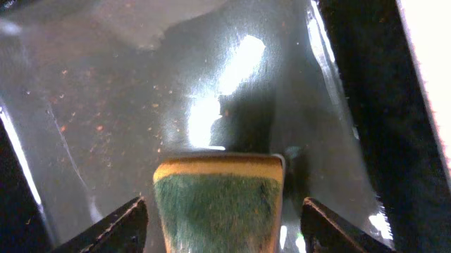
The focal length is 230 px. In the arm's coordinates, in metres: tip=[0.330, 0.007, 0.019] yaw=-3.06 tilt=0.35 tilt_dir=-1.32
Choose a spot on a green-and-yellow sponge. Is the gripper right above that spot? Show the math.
Green-and-yellow sponge: pixel (219, 204)
Spot straight below the gripper: (223, 209)
Offset right in the picture ≈ -0.002 m
Offset up in the picture ≈ 0.002 m
Picture right, in the arm's axes = (cos(yaw), sin(yaw)) = (cos(-3.06), sin(-3.06)) = (-0.997, -0.082)
Picture up, in the arm's axes = (-sin(yaw), cos(yaw)) = (0.082, -0.997)
Move = offset right * picture right + offset up * picture up = -0.002 * (-0.997, -0.082) + 0.002 * (0.082, -0.997) = (0.002, -0.002) m
Goal = tip + move = (0.330, 0.007) + (0.002, -0.002) = (0.332, 0.005) m
Length of the move = sqrt(0.002^2 + (-0.002)^2) = 0.003 m
Lined up (within 0.02 m)? 0.003 < 0.02, so yes
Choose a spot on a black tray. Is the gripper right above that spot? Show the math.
Black tray: pixel (106, 83)
Spot straight below the gripper: (223, 209)
Offset right in the picture ≈ -0.064 m
Offset up in the picture ≈ 0.054 m
Picture right, in the arm's axes = (cos(yaw), sin(yaw)) = (cos(-3.06), sin(-3.06)) = (-0.997, -0.082)
Picture up, in the arm's axes = (-sin(yaw), cos(yaw)) = (0.082, -0.997)
Move = offset right * picture right + offset up * picture up = -0.064 * (-0.997, -0.082) + 0.054 * (0.082, -0.997) = (0.068, -0.049) m
Goal = tip + move = (0.330, 0.007) + (0.068, -0.049) = (0.398, -0.042) m
Length of the move = sqrt(0.068^2 + (-0.049)^2) = 0.084 m
Lined up (within 0.02 m)? 0.084 >= 0.02, so no
